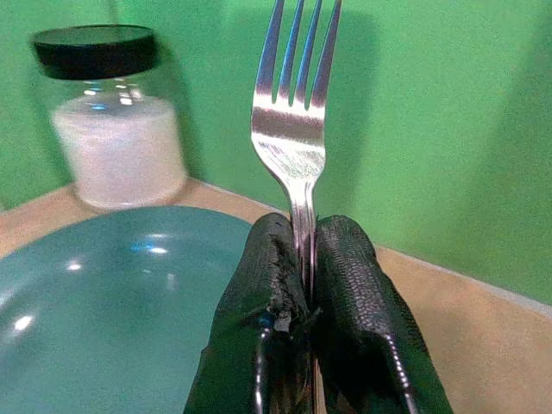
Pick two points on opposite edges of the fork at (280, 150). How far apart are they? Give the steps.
Physical size ≈ 2.3 cm
Edge pixels: (254, 148), (324, 154)
Size in the image = √((324 - 254)² + (154 - 148)²) = 70 px
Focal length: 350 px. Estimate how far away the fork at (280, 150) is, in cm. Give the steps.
Depth = focal length × physical size / size in the image = 350 × 2.3 / 70 = 11.5 cm
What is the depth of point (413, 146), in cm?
27.8
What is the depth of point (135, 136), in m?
0.323
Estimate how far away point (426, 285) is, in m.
0.295
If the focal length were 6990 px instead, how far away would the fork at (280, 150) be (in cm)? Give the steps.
Depth = focal length × physical size / size in the image = 6990 × 2.3 / 70 = 229.7 cm
